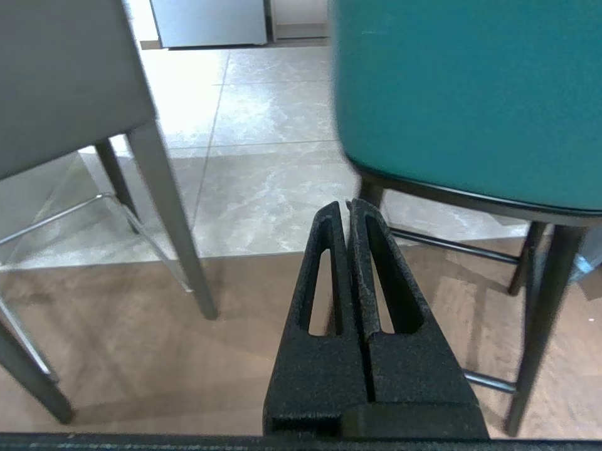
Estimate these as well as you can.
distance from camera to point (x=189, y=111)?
From where the picture was taken, point (x=189, y=111) is about 1773 mm away.
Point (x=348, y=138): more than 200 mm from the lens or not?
Yes
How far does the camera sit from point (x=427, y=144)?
The photo places point (x=427, y=144) at a depth of 422 mm.
